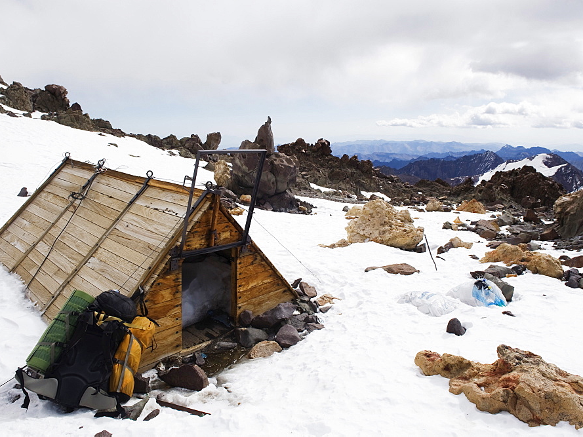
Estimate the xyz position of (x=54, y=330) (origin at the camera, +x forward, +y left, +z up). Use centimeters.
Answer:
(398, 280, -132)

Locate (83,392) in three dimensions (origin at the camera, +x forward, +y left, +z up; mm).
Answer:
(3744, 2301, -1927)

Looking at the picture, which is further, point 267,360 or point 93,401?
point 267,360

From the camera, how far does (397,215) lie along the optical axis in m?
13.5

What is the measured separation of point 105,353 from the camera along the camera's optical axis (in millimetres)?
3944

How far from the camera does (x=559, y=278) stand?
865cm

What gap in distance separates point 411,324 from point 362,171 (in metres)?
46.2

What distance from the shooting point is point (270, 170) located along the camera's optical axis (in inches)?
801

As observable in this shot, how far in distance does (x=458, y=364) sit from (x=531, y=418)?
1031 millimetres

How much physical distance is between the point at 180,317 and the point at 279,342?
1.85 meters

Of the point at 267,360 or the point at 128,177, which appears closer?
the point at 267,360

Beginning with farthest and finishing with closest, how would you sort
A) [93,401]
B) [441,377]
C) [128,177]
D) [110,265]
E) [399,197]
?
[399,197] → [128,177] → [110,265] → [441,377] → [93,401]

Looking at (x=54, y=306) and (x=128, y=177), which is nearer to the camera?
(x=54, y=306)

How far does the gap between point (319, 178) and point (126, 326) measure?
37847 mm

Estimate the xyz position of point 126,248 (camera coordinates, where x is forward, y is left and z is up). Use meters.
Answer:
(5.52, 2.67, -0.49)

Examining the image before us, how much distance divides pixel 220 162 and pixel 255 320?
16.8 metres

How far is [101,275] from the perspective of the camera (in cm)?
532

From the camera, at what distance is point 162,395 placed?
453 centimetres

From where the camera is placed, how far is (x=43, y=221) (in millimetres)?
7244

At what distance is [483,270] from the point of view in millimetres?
9660

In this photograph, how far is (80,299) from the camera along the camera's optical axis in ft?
13.8

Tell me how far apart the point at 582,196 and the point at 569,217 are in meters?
1.21

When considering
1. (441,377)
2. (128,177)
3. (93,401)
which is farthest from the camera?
(128,177)
